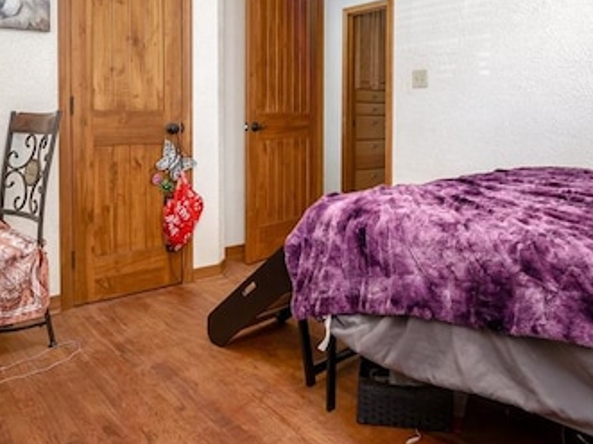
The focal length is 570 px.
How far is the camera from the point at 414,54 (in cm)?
359

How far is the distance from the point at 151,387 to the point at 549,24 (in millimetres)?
2615

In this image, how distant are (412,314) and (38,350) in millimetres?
1806

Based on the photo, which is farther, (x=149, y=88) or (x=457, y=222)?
(x=149, y=88)

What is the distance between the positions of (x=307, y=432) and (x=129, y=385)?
2.46 feet

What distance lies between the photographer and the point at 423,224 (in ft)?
5.16

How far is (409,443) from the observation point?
71.2 inches

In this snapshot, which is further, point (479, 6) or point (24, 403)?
point (479, 6)

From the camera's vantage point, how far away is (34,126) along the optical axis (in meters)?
2.60

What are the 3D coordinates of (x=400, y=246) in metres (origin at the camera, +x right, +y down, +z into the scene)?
(0.29, 0.07, 1.59)

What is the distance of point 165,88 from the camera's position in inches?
131

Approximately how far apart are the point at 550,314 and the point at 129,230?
2545mm

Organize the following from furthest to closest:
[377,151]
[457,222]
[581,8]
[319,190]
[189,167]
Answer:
[377,151]
[319,190]
[189,167]
[581,8]
[457,222]

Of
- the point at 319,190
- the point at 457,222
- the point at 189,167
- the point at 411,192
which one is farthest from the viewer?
the point at 319,190

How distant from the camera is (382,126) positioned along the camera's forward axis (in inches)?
229

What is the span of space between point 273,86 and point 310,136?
0.54 meters

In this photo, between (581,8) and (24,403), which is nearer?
(24,403)

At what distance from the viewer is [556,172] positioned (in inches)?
97.0

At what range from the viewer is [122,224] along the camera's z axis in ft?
10.7

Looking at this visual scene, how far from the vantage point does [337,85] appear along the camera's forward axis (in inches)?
216

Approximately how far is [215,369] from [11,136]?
1.55 m

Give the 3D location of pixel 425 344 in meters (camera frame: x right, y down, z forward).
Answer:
(0.35, 0.33, 1.56)

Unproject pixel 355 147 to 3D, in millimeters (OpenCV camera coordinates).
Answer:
(583, -739, 5508)
